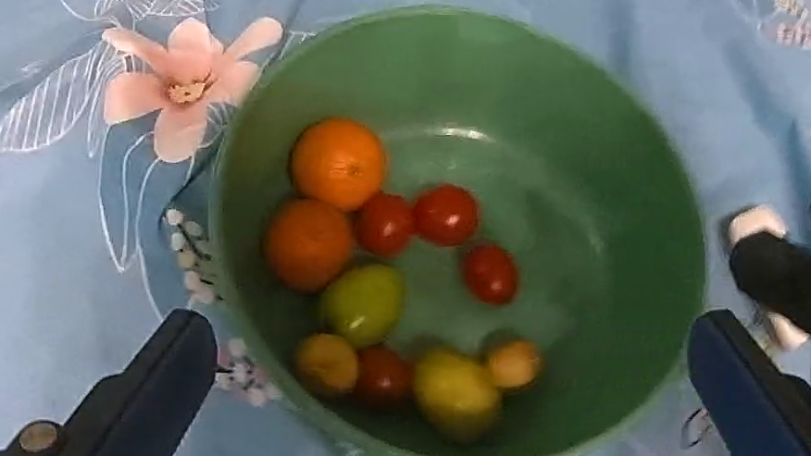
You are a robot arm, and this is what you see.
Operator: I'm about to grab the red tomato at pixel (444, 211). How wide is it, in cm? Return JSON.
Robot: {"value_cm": 3.0}
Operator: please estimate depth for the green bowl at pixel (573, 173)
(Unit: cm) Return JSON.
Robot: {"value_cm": 30.1}
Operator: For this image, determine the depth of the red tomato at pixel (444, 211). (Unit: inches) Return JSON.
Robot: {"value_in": 10.6}
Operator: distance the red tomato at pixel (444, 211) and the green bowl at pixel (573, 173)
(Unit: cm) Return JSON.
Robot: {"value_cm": 7.7}
